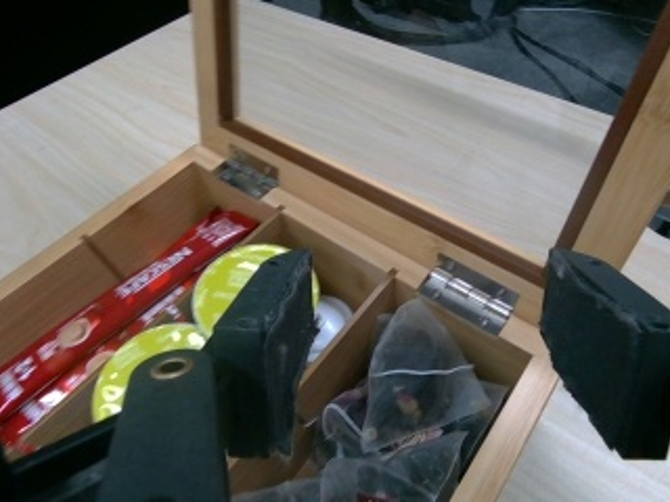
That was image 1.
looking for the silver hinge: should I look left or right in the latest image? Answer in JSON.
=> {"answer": "right"}
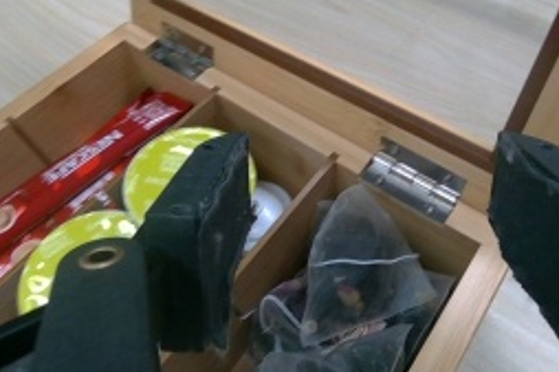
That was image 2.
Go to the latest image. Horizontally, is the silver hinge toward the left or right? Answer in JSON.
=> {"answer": "right"}
